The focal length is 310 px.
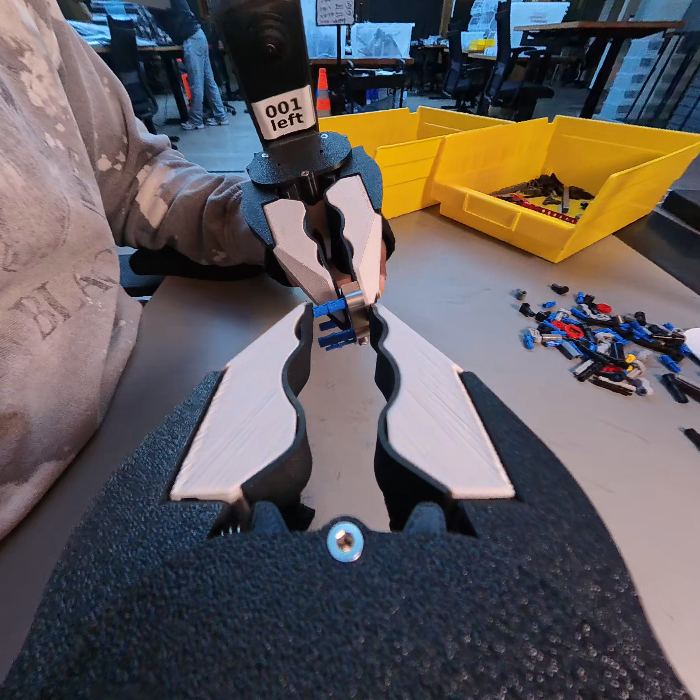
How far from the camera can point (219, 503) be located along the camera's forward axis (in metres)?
0.06

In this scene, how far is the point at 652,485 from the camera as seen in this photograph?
0.20 metres

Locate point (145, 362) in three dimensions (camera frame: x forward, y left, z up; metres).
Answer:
(0.265, 0.174, -0.009)

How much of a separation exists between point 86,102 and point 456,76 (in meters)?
4.71

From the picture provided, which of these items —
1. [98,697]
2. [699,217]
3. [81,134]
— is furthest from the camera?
[699,217]

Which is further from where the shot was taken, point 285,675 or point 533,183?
point 533,183

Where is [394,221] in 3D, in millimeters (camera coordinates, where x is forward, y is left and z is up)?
(470, -66, 196)

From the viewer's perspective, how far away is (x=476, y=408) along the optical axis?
0.08 metres

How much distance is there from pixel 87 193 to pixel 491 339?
35.2 cm

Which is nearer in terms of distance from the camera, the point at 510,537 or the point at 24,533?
the point at 510,537

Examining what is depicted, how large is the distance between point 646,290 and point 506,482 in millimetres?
407

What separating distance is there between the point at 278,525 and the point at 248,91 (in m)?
0.23

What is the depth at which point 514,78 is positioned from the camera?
290.8 cm

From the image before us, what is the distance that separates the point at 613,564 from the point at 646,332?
327 mm

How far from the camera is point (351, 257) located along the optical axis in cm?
16.5

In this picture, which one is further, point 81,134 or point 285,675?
point 81,134

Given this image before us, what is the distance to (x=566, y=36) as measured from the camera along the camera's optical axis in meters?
2.50

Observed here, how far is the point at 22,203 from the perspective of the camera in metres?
0.17

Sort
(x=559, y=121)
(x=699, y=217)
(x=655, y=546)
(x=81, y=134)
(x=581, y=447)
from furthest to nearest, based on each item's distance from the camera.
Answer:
(x=559, y=121)
(x=699, y=217)
(x=81, y=134)
(x=581, y=447)
(x=655, y=546)

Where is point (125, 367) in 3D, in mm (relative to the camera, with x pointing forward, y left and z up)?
(259, 188, -14)

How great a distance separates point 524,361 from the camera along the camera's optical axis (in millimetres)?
268

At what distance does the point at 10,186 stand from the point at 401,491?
0.811 feet

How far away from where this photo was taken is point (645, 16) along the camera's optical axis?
3.88 meters
